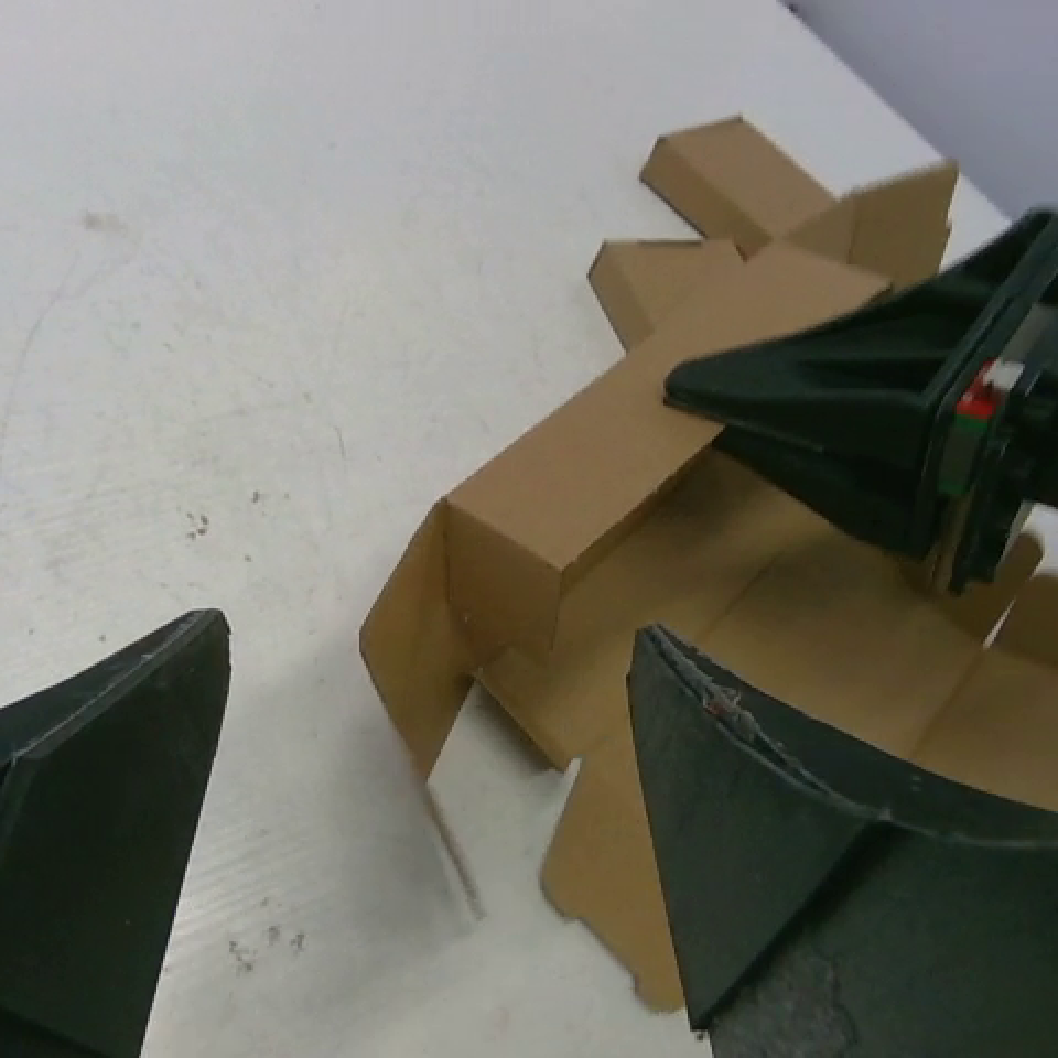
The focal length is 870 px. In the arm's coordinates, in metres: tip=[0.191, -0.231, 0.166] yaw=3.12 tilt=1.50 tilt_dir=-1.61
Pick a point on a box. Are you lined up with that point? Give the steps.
Box: pixel (607, 527)
Going straight down, the gripper lands at: (317, 865)
Offset right in the image ≈ 0.060 m
Offset up in the image ≈ 0.067 m
Image right, in the arm's axes = (cos(yaw), sin(yaw)) = (cos(3.12), sin(3.12)) = (-1.000, 0.022)
Image up, in the arm's axes = (-sin(yaw), cos(yaw)) = (-0.022, -1.000)
Move = offset right × image right + offset up × image up = 0.060 × (-1.000, 0.022) + 0.067 × (-0.022, -1.000) = (-0.061, -0.066) m
New position = tip + move = (0.191, -0.231) + (-0.061, -0.066) = (0.130, -0.297) m
Distance to move = √((-0.061)² + (-0.066)²) = 0.090 m
Lined up (within 0.02 m)? 0.090 ≥ 0.02, so no
